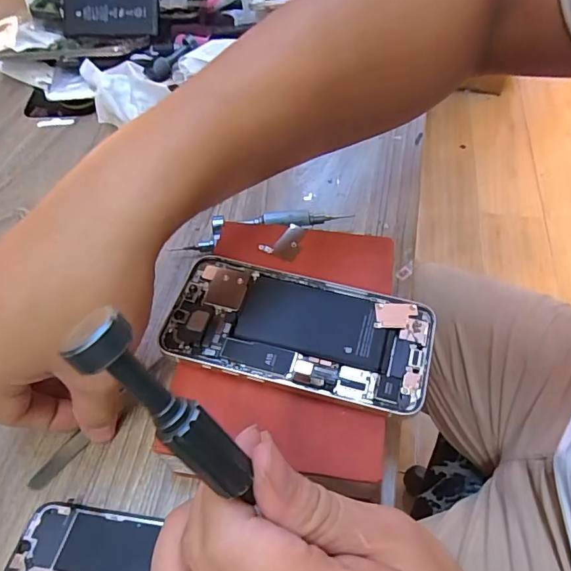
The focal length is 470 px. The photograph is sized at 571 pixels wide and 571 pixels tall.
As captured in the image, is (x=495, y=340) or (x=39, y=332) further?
(x=495, y=340)

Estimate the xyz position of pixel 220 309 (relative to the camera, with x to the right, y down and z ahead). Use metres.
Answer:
(-0.037, 0.015, 0.269)

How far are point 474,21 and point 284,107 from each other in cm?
12.4

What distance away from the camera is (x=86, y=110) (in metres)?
0.469

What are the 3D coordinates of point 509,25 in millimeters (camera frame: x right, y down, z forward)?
(123, -140, 268)

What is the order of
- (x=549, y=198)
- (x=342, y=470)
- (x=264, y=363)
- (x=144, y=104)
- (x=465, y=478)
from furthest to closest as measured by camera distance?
(x=549, y=198) > (x=465, y=478) > (x=144, y=104) > (x=264, y=363) > (x=342, y=470)

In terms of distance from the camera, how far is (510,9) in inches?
10.44

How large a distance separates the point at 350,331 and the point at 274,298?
49 millimetres

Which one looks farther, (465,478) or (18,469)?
(465,478)

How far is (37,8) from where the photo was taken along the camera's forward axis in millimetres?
550

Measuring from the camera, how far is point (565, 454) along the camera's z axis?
0.354 m

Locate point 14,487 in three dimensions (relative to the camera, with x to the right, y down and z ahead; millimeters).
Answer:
(-151, 114, 256)

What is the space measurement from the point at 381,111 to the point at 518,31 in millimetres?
83

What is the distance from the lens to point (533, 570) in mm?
347

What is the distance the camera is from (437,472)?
53.4 cm

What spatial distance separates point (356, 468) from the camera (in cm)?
21.9

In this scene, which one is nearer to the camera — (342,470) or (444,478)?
(342,470)

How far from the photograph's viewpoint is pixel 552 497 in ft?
1.193

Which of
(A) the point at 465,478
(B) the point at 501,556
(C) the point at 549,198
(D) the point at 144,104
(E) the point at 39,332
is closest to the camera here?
(E) the point at 39,332

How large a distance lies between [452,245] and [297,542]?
132.4 centimetres

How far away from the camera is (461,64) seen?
0.925 ft

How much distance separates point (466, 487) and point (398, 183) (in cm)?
34.7
